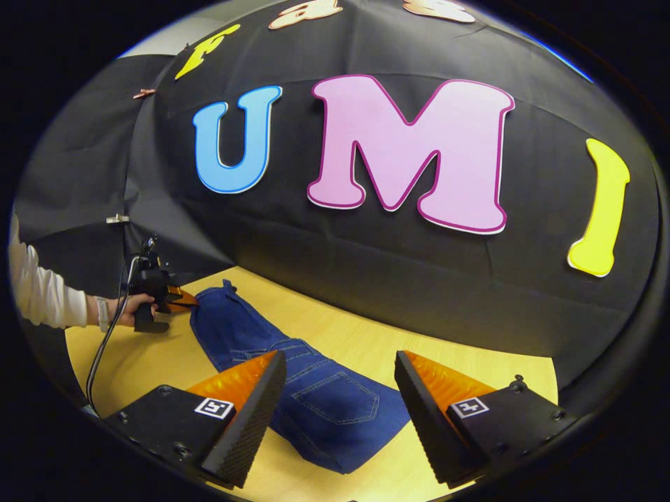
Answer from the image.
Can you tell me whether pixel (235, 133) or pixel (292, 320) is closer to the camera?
Pixel (235, 133)

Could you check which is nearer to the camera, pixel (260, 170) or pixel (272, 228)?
Pixel (260, 170)

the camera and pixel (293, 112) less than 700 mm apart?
Yes

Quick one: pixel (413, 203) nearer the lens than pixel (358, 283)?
Yes

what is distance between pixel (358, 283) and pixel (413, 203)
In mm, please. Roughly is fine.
255 mm

